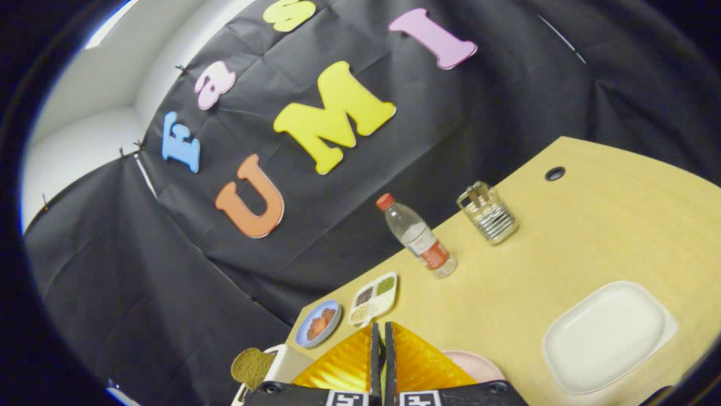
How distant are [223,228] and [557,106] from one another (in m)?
1.47

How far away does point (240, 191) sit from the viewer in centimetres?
95.7

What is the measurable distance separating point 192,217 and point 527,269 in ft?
4.18

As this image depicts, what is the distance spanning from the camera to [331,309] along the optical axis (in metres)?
0.71

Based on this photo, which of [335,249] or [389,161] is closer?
[389,161]

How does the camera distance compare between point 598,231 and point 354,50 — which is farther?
point 354,50

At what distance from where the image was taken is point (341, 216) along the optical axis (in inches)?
35.55

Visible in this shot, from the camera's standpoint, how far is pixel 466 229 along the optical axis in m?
0.59

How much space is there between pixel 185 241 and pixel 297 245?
0.60m

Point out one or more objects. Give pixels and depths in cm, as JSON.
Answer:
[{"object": "table", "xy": [509, 294], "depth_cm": 31.6}]

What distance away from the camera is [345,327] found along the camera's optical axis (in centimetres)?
59.6

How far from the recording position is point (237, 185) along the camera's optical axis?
3.125ft

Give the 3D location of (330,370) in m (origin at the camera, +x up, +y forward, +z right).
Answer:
(-0.084, 0.085, -0.017)

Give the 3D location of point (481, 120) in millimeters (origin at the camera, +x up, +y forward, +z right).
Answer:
(319, 710, 390)

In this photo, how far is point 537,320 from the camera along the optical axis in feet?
0.76

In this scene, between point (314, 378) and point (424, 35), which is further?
point (424, 35)

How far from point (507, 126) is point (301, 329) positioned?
1.04m

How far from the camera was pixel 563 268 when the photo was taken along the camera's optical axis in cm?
26.4
